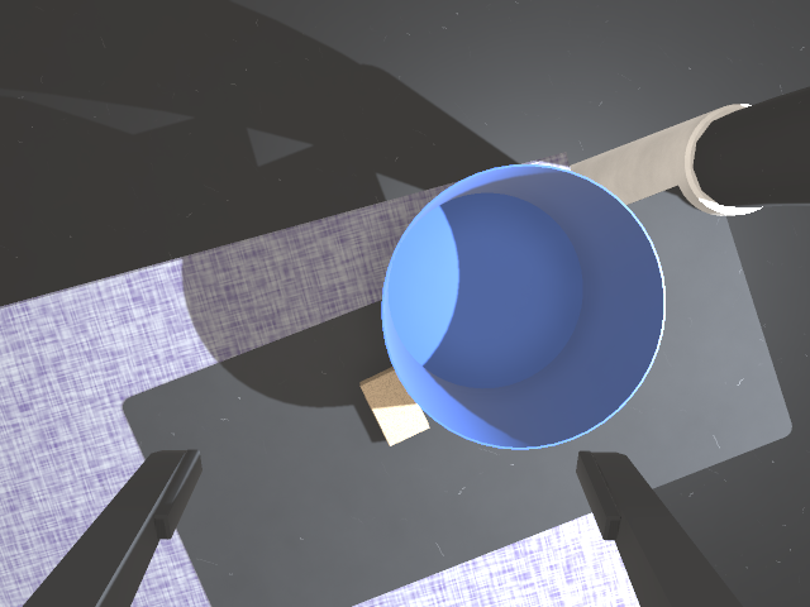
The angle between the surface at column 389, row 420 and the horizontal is 0 degrees.
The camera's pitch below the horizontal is 83 degrees.
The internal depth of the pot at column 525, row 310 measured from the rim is 0.135 m.
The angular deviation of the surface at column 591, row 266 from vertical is 3 degrees.
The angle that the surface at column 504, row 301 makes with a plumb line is 90 degrees.
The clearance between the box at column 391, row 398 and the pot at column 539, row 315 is 0.011 m.
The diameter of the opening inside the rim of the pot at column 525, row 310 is 0.177 m.
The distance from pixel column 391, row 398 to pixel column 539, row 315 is 0.144 m.
